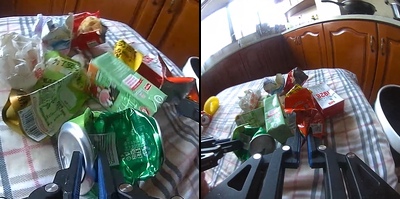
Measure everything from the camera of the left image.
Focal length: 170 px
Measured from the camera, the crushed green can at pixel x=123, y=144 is 12.5 centimetres away.
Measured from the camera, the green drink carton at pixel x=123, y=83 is 16.6 centimetres away.
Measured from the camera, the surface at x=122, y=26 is 37.7 centimetres away.
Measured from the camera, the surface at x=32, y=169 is 12.6 centimetres away.
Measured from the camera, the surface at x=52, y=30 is 19.4 centimetres away.
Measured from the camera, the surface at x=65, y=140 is 12.0 centimetres away.
